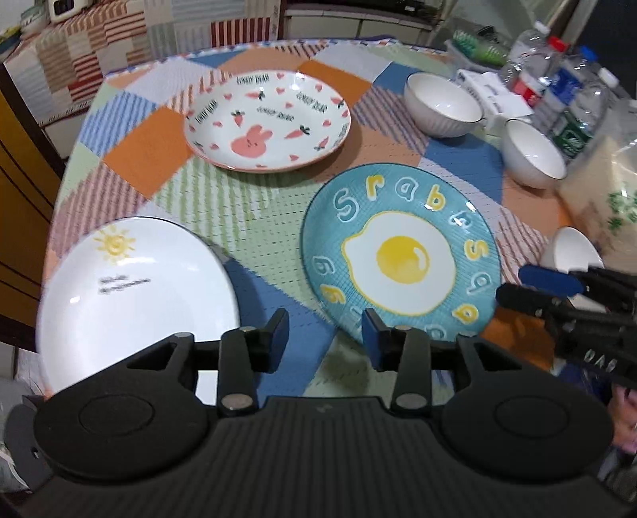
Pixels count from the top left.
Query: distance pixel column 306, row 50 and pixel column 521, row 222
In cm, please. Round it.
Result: 47 cm
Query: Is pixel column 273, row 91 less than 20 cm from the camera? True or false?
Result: false
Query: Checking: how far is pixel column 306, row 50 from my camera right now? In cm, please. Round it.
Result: 47 cm
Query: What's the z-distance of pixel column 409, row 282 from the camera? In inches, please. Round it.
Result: 11 in
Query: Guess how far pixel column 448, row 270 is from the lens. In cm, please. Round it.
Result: 28 cm
